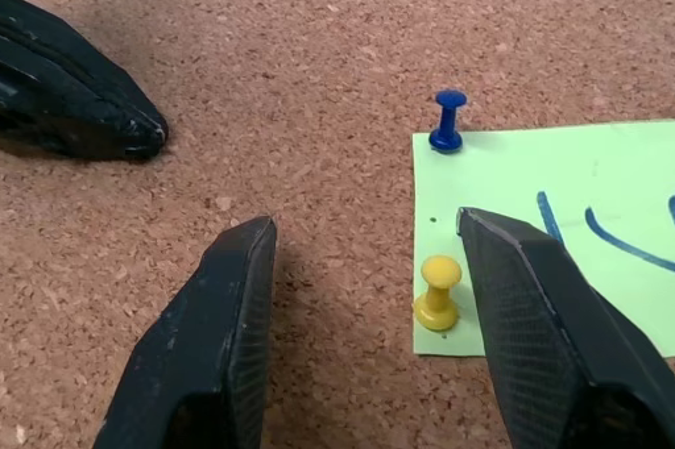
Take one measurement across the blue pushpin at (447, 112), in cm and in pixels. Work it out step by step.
True size ≈ 1.4 cm
Opposite edges: (444, 153), (450, 90)
Size in the image = √((450 - 444)² + (153 - 90)²) = 63 px
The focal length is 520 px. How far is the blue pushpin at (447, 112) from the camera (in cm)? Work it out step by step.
Distance from the camera = focal length × true size / size in the image = 520 × 1.4 / 63 = 11.6 cm
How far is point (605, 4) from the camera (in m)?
0.148
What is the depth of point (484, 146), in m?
0.121
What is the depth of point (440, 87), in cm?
13.5
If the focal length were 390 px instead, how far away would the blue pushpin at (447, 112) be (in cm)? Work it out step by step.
Distance from the camera = focal length × true size / size in the image = 390 × 1.4 / 63 = 8.7 cm
